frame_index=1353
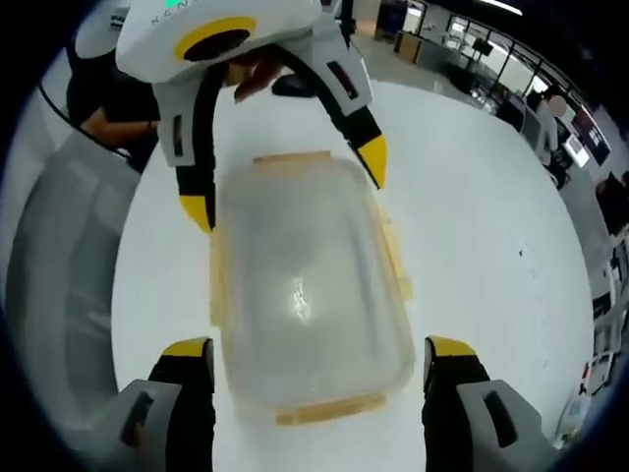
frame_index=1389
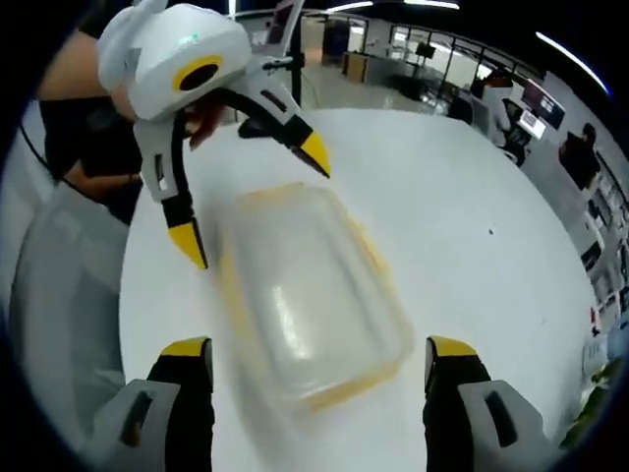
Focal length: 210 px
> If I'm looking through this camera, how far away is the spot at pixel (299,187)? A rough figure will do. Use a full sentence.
The spot at pixel (299,187) sits 30 centimetres from the camera.
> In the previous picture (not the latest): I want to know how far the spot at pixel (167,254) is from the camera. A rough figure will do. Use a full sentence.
The spot at pixel (167,254) is at a depth of 19 centimetres.
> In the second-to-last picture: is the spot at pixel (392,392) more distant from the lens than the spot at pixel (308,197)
no
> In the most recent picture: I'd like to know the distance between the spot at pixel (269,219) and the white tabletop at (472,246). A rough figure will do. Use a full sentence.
The estimated distance from the white tabletop at (472,246) to the spot at pixel (269,219) is 31 centimetres.
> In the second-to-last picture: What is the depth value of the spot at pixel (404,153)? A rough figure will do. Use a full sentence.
Looking through the camera, the spot at pixel (404,153) is about 27 centimetres away.
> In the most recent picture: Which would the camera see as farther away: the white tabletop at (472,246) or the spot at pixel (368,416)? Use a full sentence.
Depth comparison of the white tabletop at (472,246) and the spot at pixel (368,416): the farther is the white tabletop at (472,246).
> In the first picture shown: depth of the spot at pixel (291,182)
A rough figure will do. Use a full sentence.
Along the camera's viewing axis, the spot at pixel (291,182) is 23 centimetres out.
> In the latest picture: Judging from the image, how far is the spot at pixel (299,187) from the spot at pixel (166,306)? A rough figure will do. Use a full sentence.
The segment joining the spot at pixel (299,187) and the spot at pixel (166,306) has a length of 25 centimetres.
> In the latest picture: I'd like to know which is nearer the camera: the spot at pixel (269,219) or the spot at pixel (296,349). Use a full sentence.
Of the spot at pixel (269,219) and the spot at pixel (296,349), the camera is closer to the spot at pixel (296,349).
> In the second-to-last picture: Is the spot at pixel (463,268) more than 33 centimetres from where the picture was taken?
no
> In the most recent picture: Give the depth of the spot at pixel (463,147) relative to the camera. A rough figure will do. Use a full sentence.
The z-distance from the camera to the spot at pixel (463,147) is 48 centimetres.
